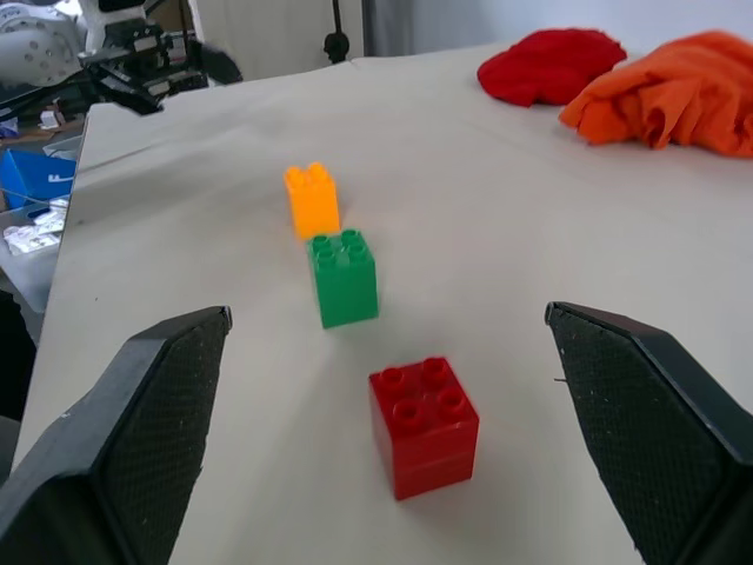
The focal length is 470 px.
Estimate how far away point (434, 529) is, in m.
0.159
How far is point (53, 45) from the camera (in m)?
0.346
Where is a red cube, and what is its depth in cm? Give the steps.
Pixel: (425, 418)
Edge pixels: (407, 366), (444, 485)
Size in pixels = √((444 − 407)² + (485 − 366)²) = 125 px
Actual size ≈ 4.4 cm
Distance = focal length × actual size / size in pixels = 470 × 4.4 / 125 = 16.5 cm
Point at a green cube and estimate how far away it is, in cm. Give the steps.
Pixel: (341, 259)
Edge pixels: (337, 235), (354, 322)
Size in pixels = √((354 − 337)² + (322 − 235)²) = 89 px
Actual size ≈ 4.7 cm
Distance = focal length × actual size / size in pixels = 470 × 4.7 / 89 = 24.8 cm
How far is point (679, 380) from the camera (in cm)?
6.5
